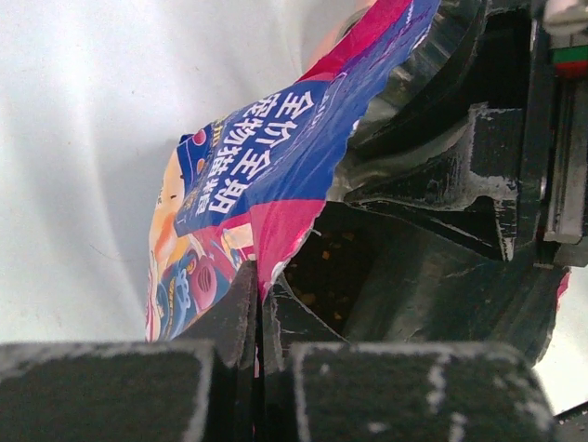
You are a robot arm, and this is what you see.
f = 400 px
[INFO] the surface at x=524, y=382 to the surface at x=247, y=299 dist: 3 in
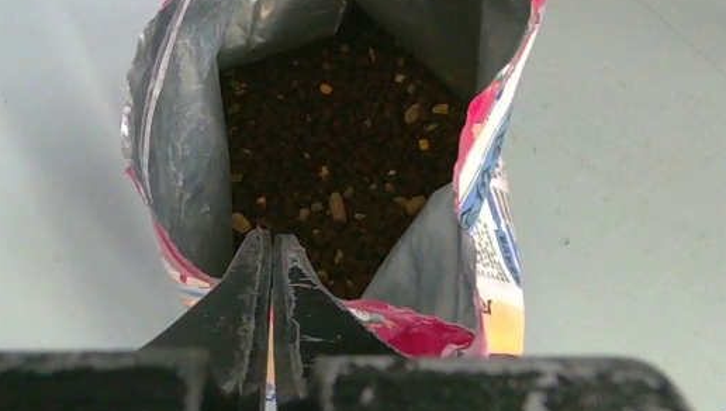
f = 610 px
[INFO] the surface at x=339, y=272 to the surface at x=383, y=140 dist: 4 in
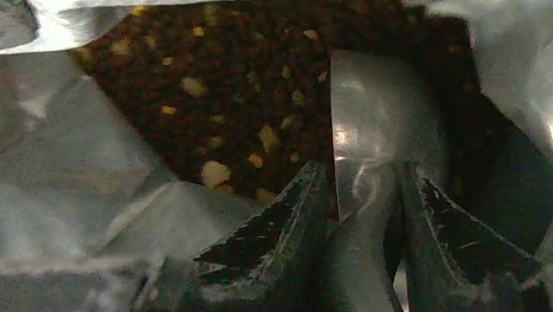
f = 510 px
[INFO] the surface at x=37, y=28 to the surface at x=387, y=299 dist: 3 in
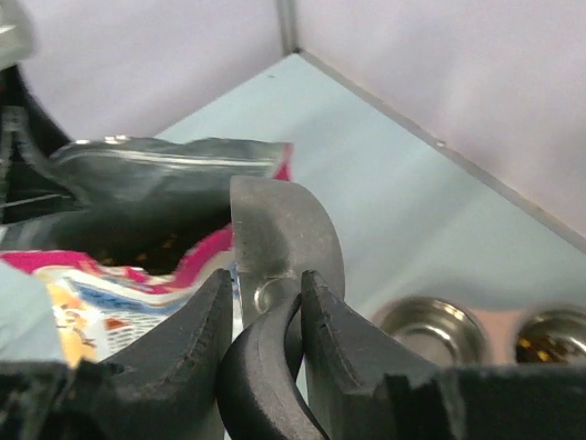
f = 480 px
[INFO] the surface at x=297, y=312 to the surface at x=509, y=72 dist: 23 in
